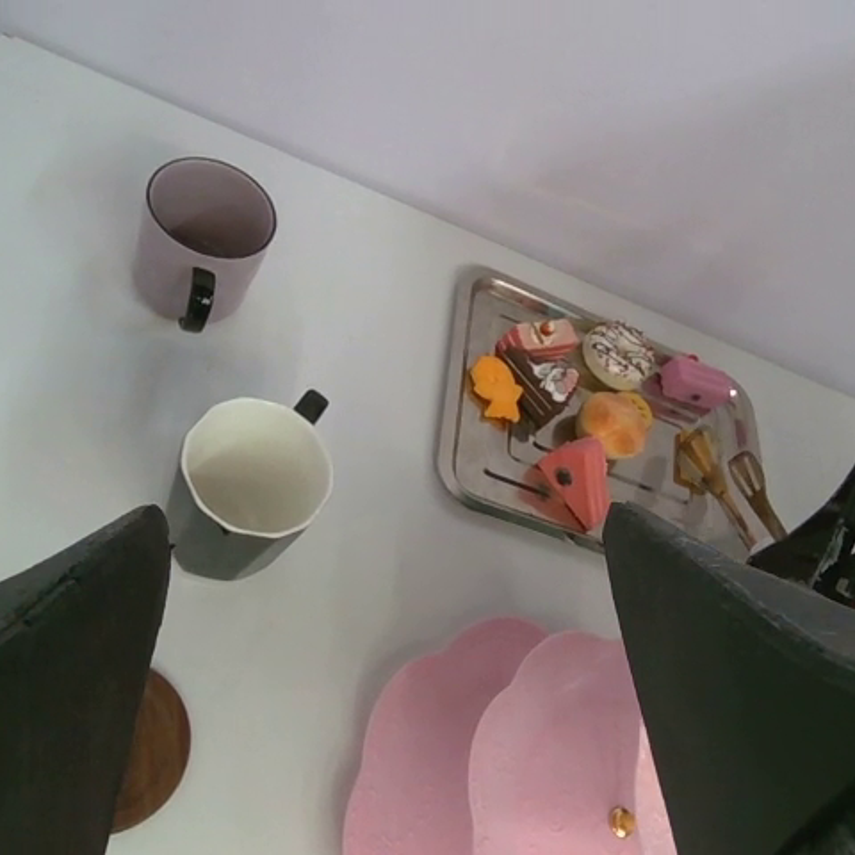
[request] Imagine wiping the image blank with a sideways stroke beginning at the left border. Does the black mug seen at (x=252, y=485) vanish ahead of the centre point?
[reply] yes
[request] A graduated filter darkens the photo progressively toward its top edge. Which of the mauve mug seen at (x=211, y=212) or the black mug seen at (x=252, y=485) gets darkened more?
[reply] the mauve mug
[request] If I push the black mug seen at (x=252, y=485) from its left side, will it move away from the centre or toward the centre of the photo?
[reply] toward the centre
